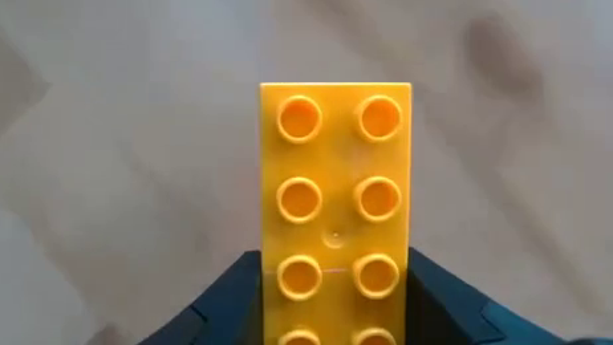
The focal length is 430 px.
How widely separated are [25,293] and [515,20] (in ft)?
0.604

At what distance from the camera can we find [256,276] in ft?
0.287

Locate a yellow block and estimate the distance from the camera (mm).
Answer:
[335,220], 89 mm

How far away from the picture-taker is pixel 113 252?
0.136 meters

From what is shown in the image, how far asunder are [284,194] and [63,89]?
0.092m

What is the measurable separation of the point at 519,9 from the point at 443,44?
0.028m

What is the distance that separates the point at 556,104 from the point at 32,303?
0.186 meters

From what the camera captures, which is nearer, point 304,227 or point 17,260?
point 304,227

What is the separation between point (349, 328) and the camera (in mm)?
89

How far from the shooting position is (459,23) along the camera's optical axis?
146 mm

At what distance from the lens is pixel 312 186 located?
0.283ft

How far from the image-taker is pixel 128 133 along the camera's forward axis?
0.446 ft

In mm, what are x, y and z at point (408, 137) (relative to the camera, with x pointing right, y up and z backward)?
(21, 7, -90)

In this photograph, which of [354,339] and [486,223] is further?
[486,223]

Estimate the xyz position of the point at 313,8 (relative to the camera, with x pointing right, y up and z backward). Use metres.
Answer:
(0.002, 0.052, -0.141)

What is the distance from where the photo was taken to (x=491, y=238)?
0.485 feet

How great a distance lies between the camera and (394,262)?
9.0 centimetres

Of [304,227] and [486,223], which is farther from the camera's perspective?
[486,223]
